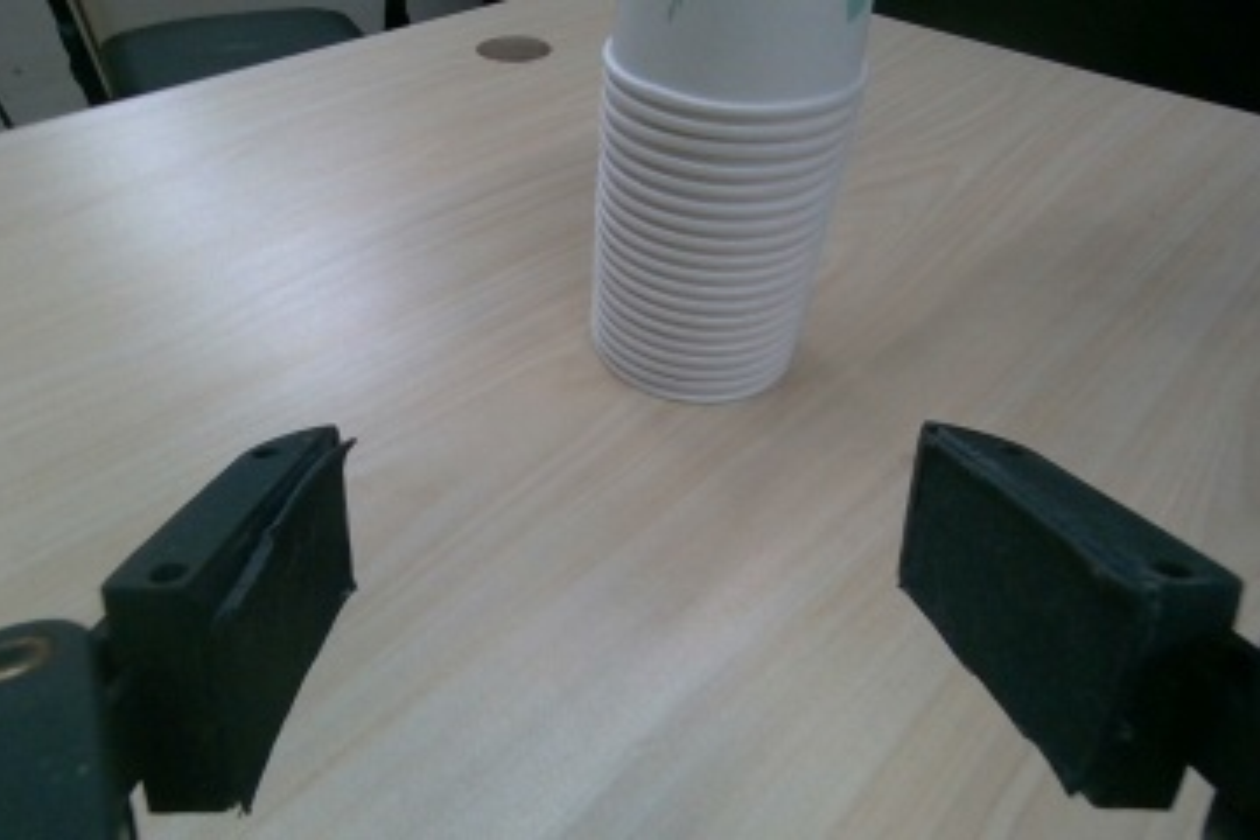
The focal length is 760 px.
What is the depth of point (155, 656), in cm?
6.4
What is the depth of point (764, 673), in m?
0.187
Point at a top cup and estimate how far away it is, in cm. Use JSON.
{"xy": [768, 54], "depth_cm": 17.9}
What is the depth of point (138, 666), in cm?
6.4
